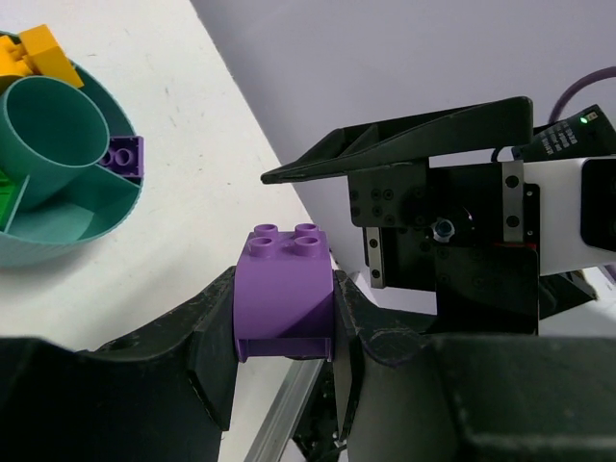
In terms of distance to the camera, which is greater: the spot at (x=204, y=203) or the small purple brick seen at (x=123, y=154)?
I'd go with the spot at (x=204, y=203).
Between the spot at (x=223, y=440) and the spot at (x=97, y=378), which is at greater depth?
My answer is the spot at (x=223, y=440).
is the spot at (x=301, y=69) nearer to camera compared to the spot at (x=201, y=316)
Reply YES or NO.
NO
